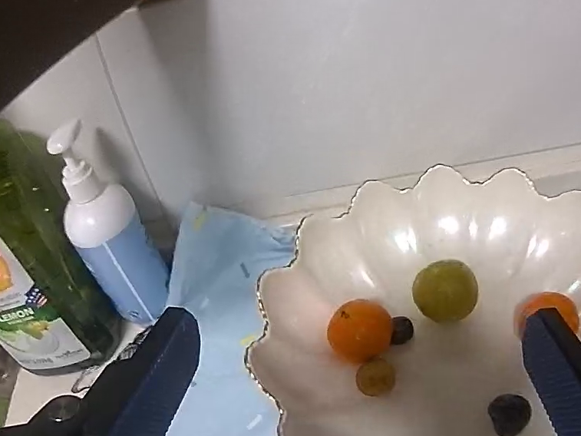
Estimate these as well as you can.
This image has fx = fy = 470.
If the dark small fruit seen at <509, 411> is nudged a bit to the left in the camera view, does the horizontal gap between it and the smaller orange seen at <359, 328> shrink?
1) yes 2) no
1
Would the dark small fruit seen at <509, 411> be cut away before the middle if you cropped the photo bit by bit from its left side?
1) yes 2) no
2
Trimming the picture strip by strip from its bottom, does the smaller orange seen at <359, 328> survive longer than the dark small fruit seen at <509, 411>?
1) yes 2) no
1
